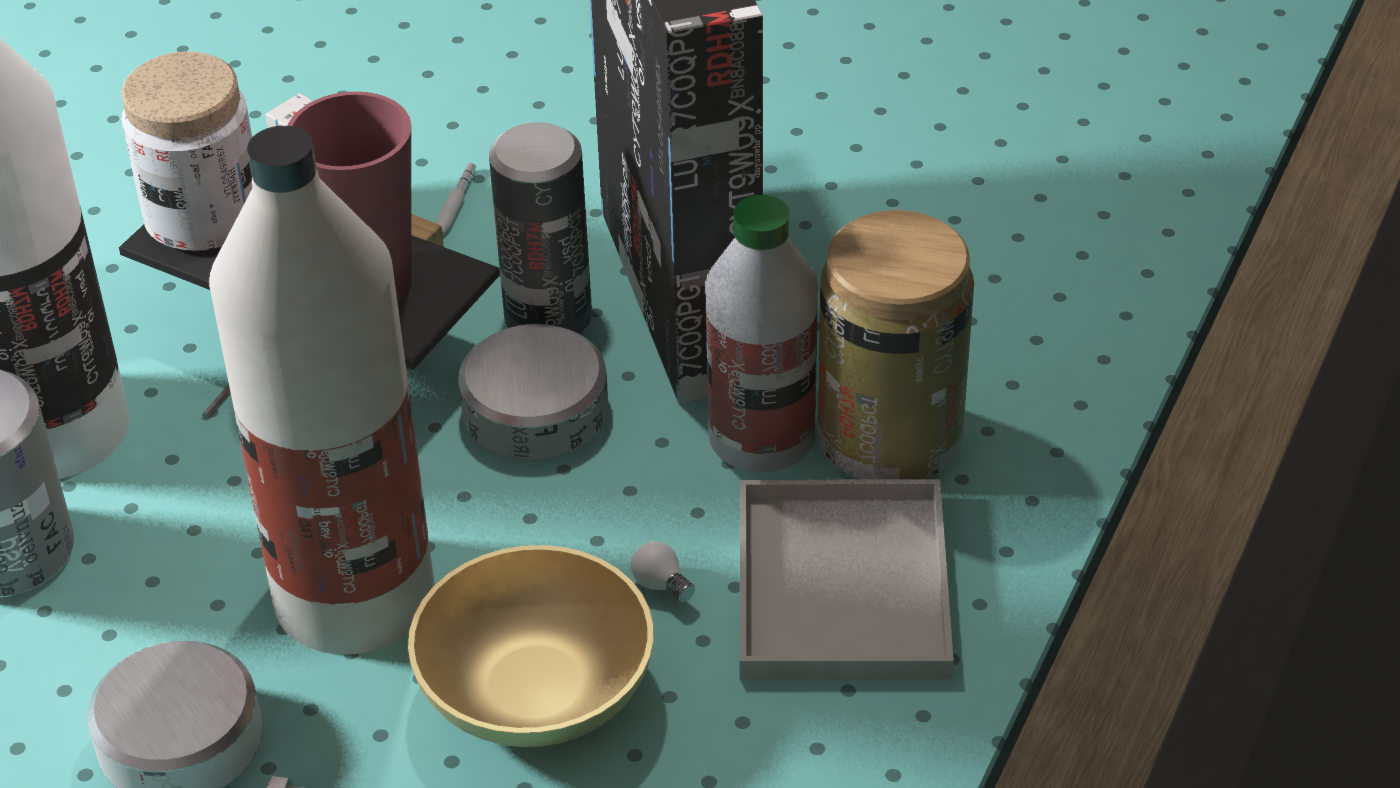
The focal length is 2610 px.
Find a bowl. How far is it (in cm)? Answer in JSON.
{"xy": [531, 645], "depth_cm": 138.8}
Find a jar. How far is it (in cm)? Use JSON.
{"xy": [188, 148], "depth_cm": 147.2}
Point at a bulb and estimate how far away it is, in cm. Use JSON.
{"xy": [660, 570], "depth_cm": 140.2}
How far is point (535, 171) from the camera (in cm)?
146.8
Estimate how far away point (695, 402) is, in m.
1.524
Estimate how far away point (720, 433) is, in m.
1.477
